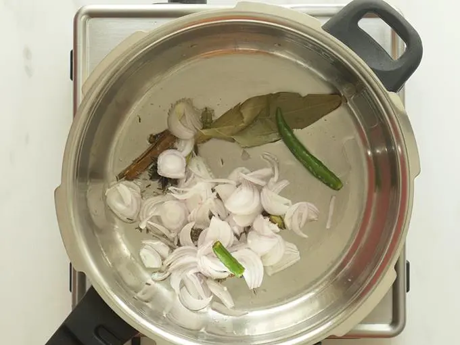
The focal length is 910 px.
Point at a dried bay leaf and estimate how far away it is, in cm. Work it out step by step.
Pixel: (262, 116)
Endpoints: (199, 135), (342, 97)
Size in pixels = √((342 − 199)² + (135 − 97)²) = 148 px
Physical size ≈ 10.5 cm
Depth = focal length × physical size / size in pixels = 910 × 10.5 / 148 = 64.6 cm
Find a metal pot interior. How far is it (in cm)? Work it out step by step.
Pixel: (220, 87)
Endpoints: (107, 84), (380, 268)
Size in pixels = √((380 − 107)² + (268 − 84)²) = 329 px
Physical size ≈ 23.5 cm
Depth = focal length × physical size / size in pixels = 910 × 23.5 / 329 = 65.0 cm
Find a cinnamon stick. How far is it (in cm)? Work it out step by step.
Pixel: (148, 156)
Endpoints: (118, 179), (172, 134)
Size in pixels = √((172 − 118)² + (179 − 134)²) = 70 px
Physical size ≈ 5.0 cm
Depth = focal length × physical size / size in pixels = 910 × 5.0 / 70 = 65.0 cm
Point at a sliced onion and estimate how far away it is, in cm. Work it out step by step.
Pixel: (124, 200)
Endpoints: (118, 182), (131, 222)
Size in pixels = √((131 − 118)² + (222 − 182)²) = 42 px
Physical size ≈ 3.0 cm
Depth = focal length × physical size / size in pixels = 910 × 3.0 / 42 = 65.0 cm
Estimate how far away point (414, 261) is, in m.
0.663
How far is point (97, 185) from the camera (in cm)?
64.4
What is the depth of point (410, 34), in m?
0.591
